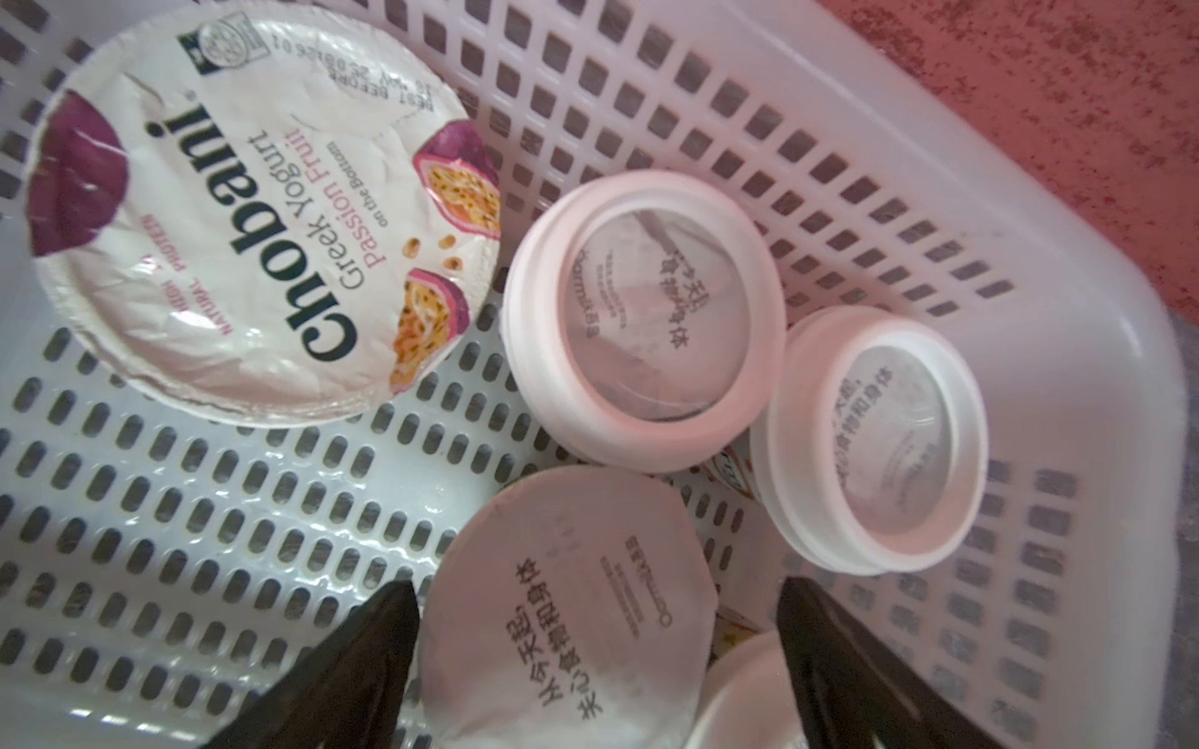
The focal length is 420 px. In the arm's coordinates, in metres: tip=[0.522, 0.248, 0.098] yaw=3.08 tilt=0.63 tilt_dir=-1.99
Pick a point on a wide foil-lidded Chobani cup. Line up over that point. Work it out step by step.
Wide foil-lidded Chobani cup: pixel (264, 204)
Where the gripper would land: (589, 598)
Error right in the picture ≈ -0.077 m
Error up in the picture ≈ 0.085 m
Picture right, in the arm's axes = (cos(yaw), sin(yaw)) = (cos(3.08), sin(3.08)) = (-0.998, 0.062)
Picture up, in the arm's axes = (-sin(yaw), cos(yaw)) = (-0.062, -0.998)
Move = error right × picture right + error up × picture up = -0.077 × (-0.998, 0.062) + 0.085 × (-0.062, -0.998) = (0.072, -0.090) m
New position = tip + move = (0.522, 0.248) + (0.072, -0.090) = (0.594, 0.158) m
Length of the move = √(0.072² + (-0.090)²) = 0.115 m
Lined up already (within 0.02 m)? 0.115 ≥ 0.02, so no
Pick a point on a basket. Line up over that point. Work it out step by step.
Basket: pixel (193, 542)
Where the gripper would land: (589, 598)
Error right in the picture ≈ -0.115 m
Error up in the picture ≈ 0.001 m
Picture right, in the arm's axes = (cos(yaw), sin(yaw)) = (cos(3.08), sin(3.08)) = (-0.998, 0.062)
Picture up, in the arm's axes = (-sin(yaw), cos(yaw)) = (-0.062, -0.998)
Move = error right × picture right + error up × picture up = -0.115 × (-0.998, 0.062) + 0.001 × (-0.062, -0.998) = (0.115, -0.008) m
New position = tip + move = (0.522, 0.248) + (0.115, -0.008) = (0.637, 0.240) m
Length of the move = √(0.115² + (-0.008)²) = 0.115 m
Lined up already (within 0.02 m)? 0.115 ≥ 0.02, so no
